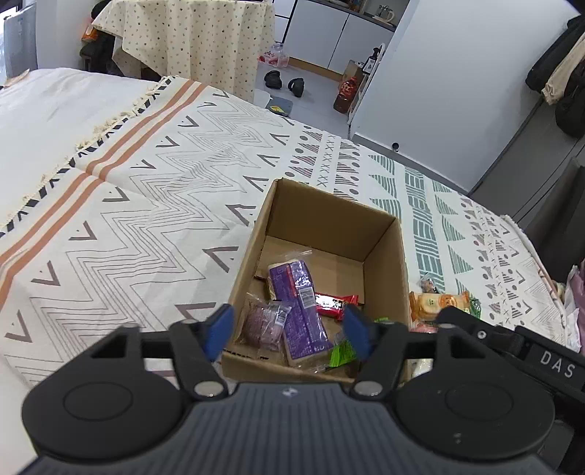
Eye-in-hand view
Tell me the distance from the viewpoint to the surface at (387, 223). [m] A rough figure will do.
0.31 m.
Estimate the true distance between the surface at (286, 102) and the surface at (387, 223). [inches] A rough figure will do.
64 in.
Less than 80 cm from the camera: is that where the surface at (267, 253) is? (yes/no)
Yes.
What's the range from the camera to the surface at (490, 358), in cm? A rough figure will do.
6 cm.
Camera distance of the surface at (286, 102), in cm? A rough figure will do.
165 cm.
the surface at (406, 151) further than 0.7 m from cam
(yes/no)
Yes.
